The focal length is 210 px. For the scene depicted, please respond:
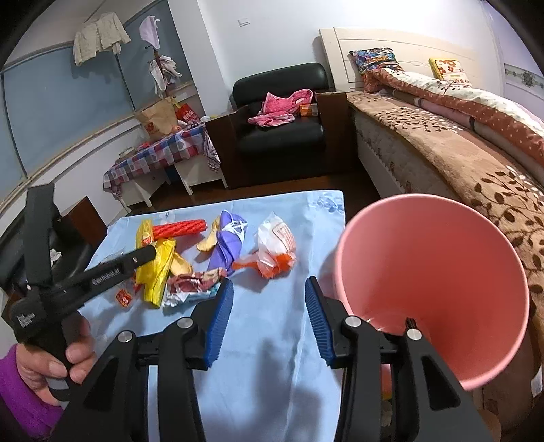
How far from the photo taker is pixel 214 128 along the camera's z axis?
1.20m

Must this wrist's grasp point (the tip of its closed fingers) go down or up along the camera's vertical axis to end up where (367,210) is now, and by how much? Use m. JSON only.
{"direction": "up", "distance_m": 0.059}

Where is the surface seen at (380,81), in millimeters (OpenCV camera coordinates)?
(721, -981, 964)

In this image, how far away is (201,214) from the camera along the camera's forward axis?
0.35 meters

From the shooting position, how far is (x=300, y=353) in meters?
0.15

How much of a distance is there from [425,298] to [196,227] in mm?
381

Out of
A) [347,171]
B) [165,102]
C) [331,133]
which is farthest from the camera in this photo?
[165,102]

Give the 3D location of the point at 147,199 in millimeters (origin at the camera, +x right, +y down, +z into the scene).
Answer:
(-1189, -305, 1768)

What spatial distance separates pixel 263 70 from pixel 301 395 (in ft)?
6.70

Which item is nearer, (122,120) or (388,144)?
(388,144)

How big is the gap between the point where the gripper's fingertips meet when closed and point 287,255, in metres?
0.08

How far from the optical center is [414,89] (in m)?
0.63

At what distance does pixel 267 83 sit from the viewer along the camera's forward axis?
4.538 feet

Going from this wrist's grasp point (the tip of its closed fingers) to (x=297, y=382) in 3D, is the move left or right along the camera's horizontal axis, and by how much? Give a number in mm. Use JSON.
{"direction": "right", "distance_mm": 20}

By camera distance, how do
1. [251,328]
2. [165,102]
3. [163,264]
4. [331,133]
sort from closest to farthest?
1. [251,328]
2. [163,264]
3. [331,133]
4. [165,102]

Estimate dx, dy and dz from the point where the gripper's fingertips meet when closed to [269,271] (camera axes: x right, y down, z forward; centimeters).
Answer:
(-0.2, 0.2, 7.2)

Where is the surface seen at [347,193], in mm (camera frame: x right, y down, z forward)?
(440, -217, 1130)

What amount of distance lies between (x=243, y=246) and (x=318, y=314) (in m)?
0.20

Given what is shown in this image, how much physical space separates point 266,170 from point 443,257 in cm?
125.6

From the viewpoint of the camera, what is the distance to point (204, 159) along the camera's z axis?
142.3 cm

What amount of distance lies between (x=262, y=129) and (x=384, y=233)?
1276 millimetres

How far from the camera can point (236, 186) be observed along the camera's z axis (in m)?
1.50

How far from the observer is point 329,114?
1048 millimetres

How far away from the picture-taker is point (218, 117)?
3.826 ft

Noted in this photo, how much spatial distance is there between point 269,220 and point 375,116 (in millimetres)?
748
